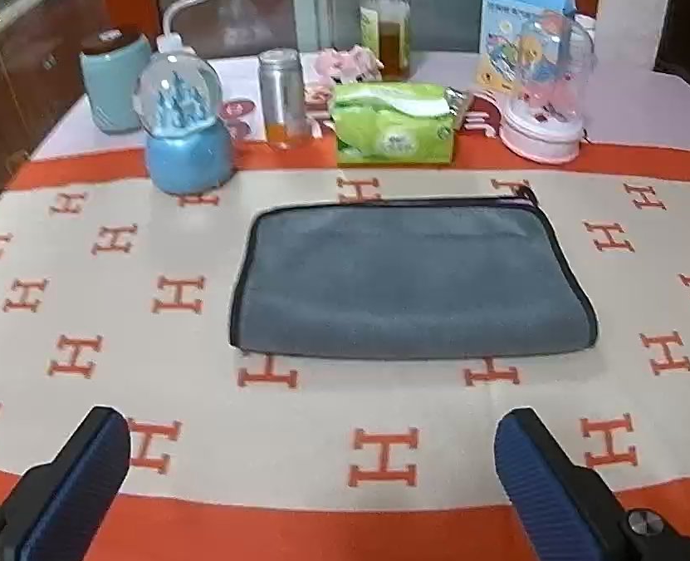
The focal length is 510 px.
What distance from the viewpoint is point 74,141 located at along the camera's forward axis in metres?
0.655

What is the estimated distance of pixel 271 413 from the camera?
369 mm

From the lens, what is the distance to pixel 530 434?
10.5 centimetres

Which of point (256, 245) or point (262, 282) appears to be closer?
point (262, 282)

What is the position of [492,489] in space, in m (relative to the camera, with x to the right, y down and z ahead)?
(0.104, 0.143, 0.323)

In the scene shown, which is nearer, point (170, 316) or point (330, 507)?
point (330, 507)

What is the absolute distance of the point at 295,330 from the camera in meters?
0.390

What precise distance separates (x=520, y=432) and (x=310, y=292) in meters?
0.328

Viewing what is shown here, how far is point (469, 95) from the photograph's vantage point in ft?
2.290

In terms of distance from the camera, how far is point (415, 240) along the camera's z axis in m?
0.479

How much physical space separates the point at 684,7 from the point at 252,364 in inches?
148.80

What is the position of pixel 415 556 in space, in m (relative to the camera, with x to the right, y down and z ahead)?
(0.048, 0.177, 0.293)

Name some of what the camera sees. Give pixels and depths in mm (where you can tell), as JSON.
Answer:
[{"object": "green tissue pack", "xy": [392, 125], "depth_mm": 540}, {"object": "pink glass dome", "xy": [546, 89]}, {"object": "bottle", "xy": [382, 18], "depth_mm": 661}, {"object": "blue snow globe", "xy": [188, 130], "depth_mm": 507}, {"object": "cream cloth", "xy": [476, 444], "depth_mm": 347}, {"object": "can", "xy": [281, 99], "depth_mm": 569}]

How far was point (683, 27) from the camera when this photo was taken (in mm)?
2633

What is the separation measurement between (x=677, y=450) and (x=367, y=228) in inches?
13.61

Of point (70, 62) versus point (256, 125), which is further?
point (70, 62)

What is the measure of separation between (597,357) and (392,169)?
0.308 metres

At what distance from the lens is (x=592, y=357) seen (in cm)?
39.4
